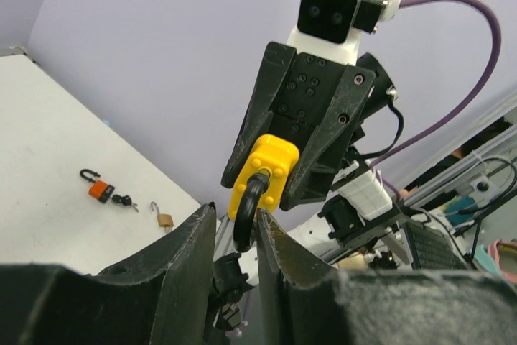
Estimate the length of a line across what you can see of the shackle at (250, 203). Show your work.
Real size: about 4.0 cm
Edge pixels: (237, 250), (260, 172)
Size in pixels = sqrt((260 - 237)^2 + (250 - 172)^2) = 81 px
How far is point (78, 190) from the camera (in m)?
0.665
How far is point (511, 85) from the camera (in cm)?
69.6
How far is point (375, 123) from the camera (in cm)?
78.3
